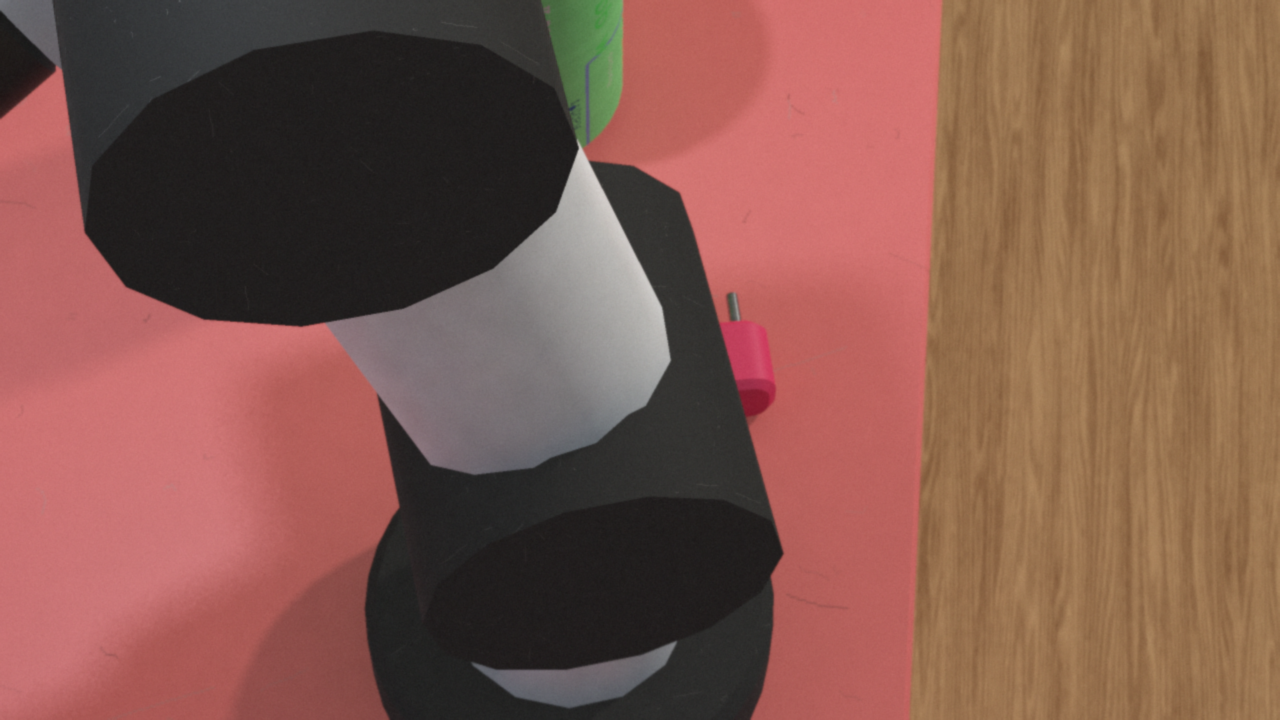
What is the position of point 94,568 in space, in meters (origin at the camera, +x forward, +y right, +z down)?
(0.896, -0.185, 0.071)

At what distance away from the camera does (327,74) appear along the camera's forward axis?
505 millimetres

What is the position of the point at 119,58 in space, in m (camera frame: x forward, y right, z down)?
(0.512, -0.101, -0.059)

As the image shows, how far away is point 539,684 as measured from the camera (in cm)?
82.3

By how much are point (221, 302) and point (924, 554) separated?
1.374m

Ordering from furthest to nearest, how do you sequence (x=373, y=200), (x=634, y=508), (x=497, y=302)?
(x=634, y=508) > (x=497, y=302) > (x=373, y=200)

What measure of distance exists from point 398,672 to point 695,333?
0.178 m

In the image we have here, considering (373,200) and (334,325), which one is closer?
(373,200)

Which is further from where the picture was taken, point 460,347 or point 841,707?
point 841,707

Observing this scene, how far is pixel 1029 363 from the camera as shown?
1.979 m

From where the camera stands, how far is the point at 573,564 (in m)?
0.709

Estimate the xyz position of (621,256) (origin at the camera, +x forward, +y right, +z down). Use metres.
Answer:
(0.672, -0.005, -0.026)

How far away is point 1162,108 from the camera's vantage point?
210.1 cm

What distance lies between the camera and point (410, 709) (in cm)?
83.4

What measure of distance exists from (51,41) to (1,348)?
1.056 ft

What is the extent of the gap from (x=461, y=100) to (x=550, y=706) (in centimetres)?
35.2

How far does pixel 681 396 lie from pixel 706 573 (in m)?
0.055

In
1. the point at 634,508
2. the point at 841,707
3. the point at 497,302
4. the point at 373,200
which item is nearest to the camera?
the point at 373,200

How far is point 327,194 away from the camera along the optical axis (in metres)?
0.538

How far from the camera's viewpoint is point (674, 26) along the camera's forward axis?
1.016 metres

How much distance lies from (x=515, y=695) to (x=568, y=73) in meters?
0.231

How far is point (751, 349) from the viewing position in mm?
914
